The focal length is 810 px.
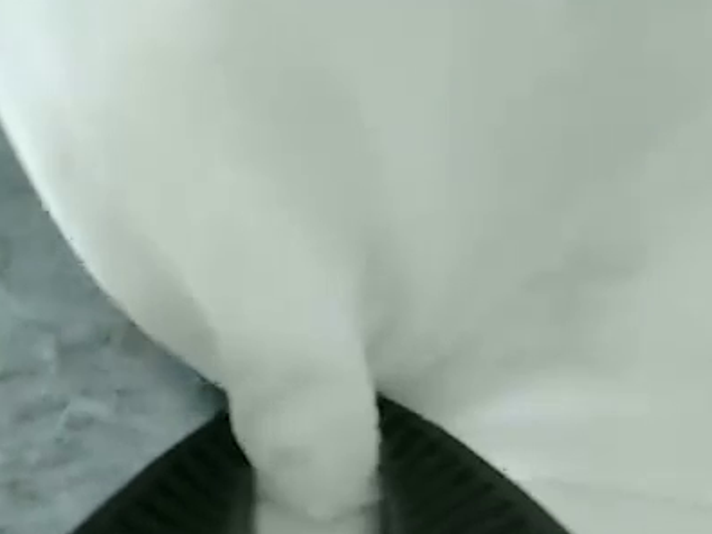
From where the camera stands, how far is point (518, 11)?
0.336ft

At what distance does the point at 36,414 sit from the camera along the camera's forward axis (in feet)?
0.37

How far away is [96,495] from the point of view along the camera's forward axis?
120mm

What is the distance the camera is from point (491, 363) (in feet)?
0.41

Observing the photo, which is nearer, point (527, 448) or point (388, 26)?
point (388, 26)

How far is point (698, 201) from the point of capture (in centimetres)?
11.5

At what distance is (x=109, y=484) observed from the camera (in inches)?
4.70

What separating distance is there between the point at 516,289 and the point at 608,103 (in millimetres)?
29

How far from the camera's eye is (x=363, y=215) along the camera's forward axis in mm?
112

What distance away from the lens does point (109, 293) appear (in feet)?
0.35

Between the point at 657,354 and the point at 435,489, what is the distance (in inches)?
1.64

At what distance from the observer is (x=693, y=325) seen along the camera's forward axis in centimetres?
12.1

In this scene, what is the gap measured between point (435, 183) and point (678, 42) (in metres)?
0.04

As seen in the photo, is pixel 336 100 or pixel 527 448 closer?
pixel 336 100

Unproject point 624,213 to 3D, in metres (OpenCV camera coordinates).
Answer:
(0.038, -0.008, 0.116)

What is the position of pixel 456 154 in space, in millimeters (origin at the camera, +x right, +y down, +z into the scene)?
(14, -15, 110)

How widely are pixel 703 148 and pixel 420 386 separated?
5.3 centimetres

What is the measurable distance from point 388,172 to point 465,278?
2.0 cm

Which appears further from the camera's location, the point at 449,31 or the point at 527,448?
the point at 527,448

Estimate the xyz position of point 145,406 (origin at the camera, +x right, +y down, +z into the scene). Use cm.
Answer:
(-2.9, 2.0, 11.4)
